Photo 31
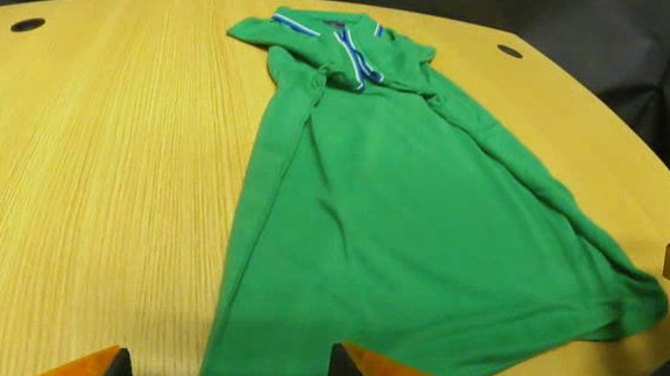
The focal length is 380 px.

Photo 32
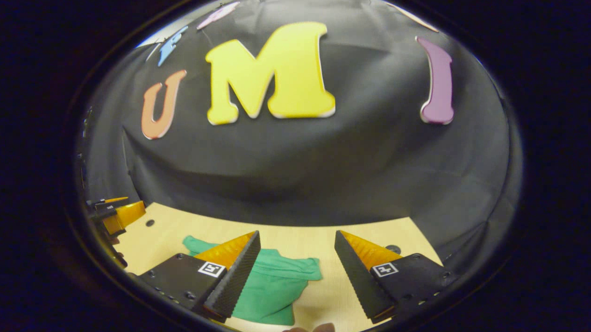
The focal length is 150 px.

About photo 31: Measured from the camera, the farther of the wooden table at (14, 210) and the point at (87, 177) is the point at (87, 177).
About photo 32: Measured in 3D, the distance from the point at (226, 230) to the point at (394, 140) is 540 mm.
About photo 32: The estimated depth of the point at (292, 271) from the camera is 257 mm.
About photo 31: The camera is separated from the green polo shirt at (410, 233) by 214 mm.
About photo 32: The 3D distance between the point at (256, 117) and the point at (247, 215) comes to 371 mm.
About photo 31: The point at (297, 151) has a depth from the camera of 238 mm.
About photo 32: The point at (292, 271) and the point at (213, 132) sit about 445 mm from each other.
